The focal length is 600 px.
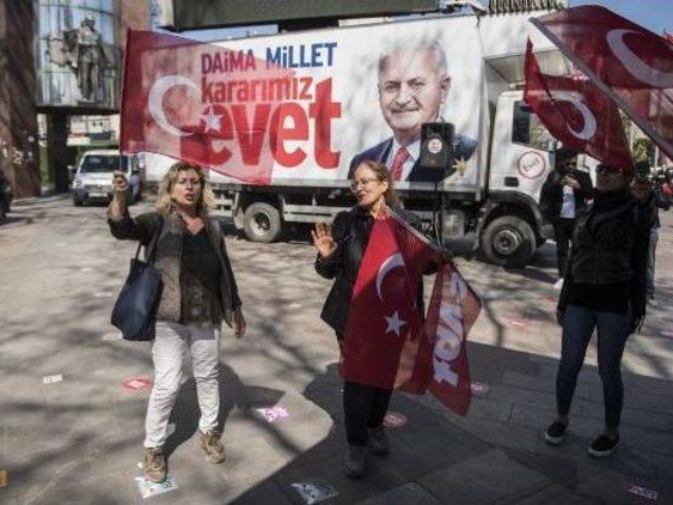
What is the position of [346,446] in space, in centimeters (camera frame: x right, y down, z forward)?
(6, 125, 382)

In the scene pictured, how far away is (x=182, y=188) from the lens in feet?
11.0

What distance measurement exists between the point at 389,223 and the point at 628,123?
59.1 feet

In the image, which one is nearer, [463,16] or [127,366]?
[127,366]

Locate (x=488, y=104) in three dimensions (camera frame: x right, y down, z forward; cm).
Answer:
(258, -251, 1005)

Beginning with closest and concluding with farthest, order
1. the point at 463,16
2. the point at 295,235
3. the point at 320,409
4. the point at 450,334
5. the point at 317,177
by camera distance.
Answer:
1. the point at 450,334
2. the point at 320,409
3. the point at 463,16
4. the point at 317,177
5. the point at 295,235

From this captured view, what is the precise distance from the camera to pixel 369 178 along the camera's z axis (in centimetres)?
331

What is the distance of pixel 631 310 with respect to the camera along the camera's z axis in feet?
11.8

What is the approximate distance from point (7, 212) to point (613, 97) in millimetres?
17193

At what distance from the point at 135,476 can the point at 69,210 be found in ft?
60.0

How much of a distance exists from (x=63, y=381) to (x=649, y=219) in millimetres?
4502

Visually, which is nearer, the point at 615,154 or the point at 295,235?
the point at 615,154

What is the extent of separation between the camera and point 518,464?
3631 mm

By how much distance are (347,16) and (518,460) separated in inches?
547

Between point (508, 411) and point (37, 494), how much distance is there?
10.3 ft

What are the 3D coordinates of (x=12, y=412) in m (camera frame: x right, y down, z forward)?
(-2.32, 1.14, 4.32)

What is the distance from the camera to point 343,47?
1075 centimetres

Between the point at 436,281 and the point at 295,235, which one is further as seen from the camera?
the point at 295,235

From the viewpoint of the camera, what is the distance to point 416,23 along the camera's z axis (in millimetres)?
10096

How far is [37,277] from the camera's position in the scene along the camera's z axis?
29.6 feet

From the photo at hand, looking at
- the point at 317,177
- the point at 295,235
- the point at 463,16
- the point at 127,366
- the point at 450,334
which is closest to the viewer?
the point at 450,334

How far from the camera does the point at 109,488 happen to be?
332 cm

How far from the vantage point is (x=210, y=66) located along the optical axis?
3.78 meters
